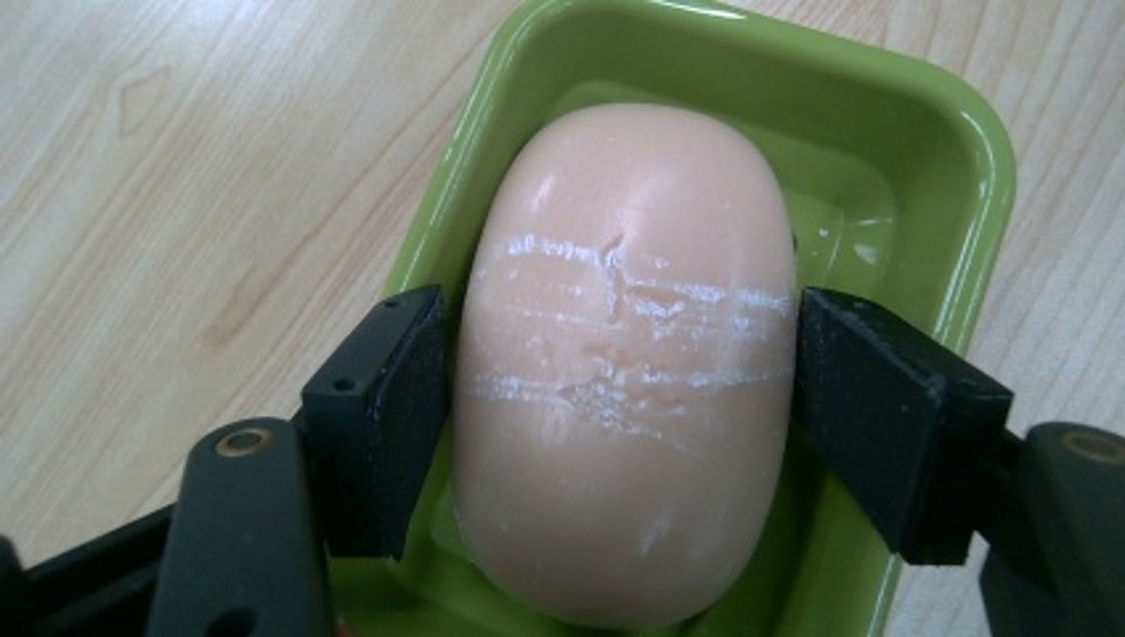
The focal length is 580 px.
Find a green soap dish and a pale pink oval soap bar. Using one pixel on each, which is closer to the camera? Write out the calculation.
Green soap dish: pixel (879, 139), depth ≈ 10.8 cm
Pale pink oval soap bar: pixel (630, 317), depth ≈ 7.7 cm
Depths: 7.7 < 10.8
Closer to the camera: pale pink oval soap bar
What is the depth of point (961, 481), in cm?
6.6
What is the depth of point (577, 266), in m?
0.080
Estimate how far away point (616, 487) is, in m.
0.075
